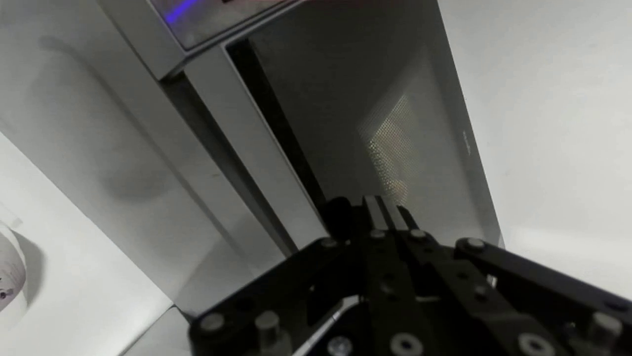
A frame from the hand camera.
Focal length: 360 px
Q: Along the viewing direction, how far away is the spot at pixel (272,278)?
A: 4.1 inches
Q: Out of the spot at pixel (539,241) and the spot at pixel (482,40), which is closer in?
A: the spot at pixel (482,40)
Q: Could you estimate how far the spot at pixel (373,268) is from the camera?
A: 4.1 inches
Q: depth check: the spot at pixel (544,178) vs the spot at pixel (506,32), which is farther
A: the spot at pixel (544,178)
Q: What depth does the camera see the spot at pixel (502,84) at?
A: 13.1 inches
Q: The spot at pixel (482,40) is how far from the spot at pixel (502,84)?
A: 1.8 inches
